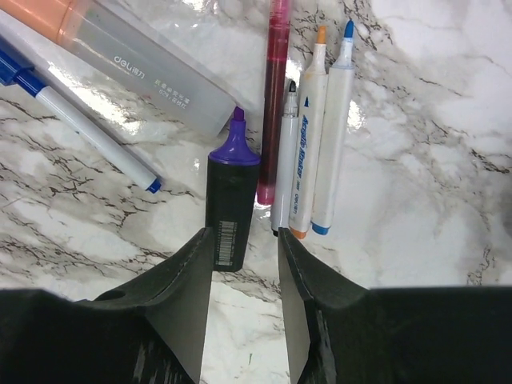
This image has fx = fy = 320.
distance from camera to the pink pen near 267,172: 16.9 cm.
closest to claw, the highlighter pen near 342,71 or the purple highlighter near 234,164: The purple highlighter.
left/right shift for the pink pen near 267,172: Right by 1.1 cm.
